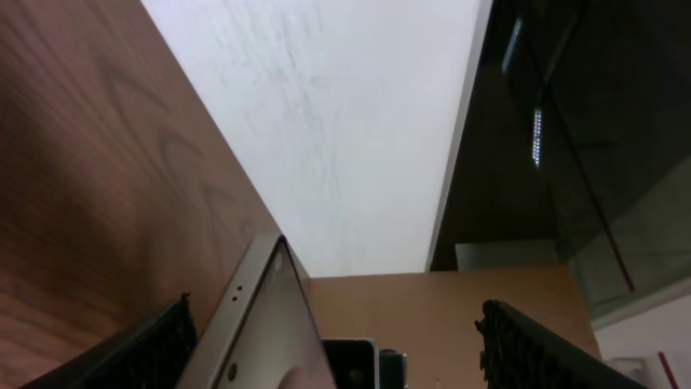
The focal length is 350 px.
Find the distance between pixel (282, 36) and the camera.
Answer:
40.3 centimetres
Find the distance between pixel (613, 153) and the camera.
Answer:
179.9 centimetres
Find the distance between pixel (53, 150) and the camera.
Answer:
25.9 centimetres
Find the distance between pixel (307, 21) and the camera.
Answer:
38.7 centimetres
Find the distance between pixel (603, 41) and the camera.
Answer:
172.9 centimetres
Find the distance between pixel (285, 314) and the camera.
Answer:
10.4 centimetres
